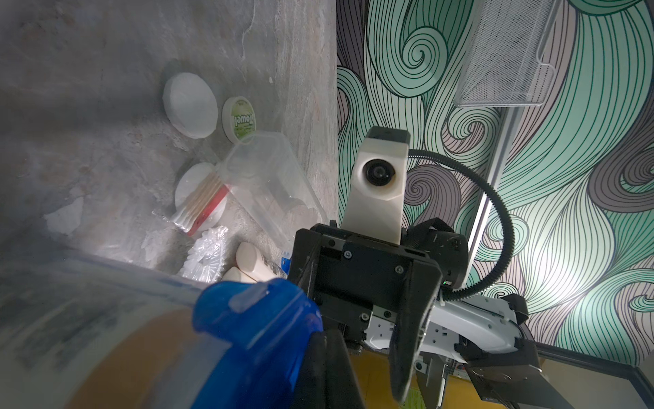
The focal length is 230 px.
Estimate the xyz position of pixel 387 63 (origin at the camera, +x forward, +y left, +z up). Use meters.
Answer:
(0.584, -0.166, 0.346)

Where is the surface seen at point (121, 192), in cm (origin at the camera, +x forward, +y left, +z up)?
(15.2, 13.3, 1.0)

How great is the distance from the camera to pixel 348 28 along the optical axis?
575 mm

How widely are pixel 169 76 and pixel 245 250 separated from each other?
0.17 m

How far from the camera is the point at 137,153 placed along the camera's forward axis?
158mm

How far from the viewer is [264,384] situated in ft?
0.21

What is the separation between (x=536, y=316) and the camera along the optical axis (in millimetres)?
751

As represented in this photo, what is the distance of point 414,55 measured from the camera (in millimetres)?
560

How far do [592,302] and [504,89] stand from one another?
678 millimetres

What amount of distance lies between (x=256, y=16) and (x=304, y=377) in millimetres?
319

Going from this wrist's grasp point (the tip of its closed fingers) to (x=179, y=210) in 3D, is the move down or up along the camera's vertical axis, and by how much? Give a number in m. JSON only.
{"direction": "up", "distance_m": 0.049}

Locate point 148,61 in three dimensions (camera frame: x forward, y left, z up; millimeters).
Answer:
(158, 120, 95)

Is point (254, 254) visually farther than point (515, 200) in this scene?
No

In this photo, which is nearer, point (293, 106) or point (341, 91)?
point (293, 106)

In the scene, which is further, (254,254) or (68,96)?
(254,254)

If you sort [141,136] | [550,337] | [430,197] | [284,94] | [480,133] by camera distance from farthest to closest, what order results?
[550,337] > [430,197] > [480,133] > [284,94] > [141,136]

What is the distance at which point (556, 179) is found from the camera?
581 millimetres

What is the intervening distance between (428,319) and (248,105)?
250 millimetres

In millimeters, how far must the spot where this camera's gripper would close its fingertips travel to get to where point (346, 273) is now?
89

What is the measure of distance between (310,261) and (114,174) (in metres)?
0.14

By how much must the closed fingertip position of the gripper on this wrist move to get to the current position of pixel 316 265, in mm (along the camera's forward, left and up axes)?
(82, 5, 9)

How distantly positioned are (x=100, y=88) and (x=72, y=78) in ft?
0.04

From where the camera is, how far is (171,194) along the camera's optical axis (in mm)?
185

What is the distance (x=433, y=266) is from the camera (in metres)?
0.16

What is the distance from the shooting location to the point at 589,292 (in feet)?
2.19

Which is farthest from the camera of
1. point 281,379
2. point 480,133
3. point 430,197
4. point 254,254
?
point 430,197

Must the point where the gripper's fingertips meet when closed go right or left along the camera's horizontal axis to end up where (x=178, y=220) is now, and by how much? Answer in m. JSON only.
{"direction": "left", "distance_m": 0.120}
